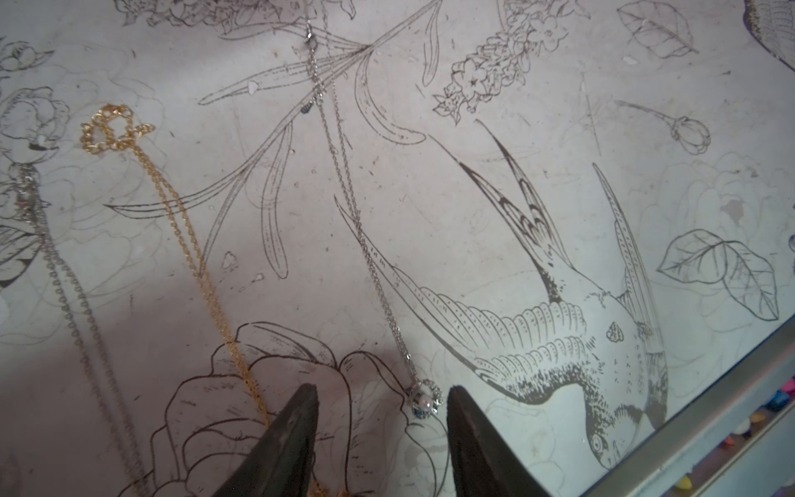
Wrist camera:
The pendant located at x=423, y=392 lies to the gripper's right.
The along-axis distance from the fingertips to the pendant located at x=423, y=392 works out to 0.017 m.
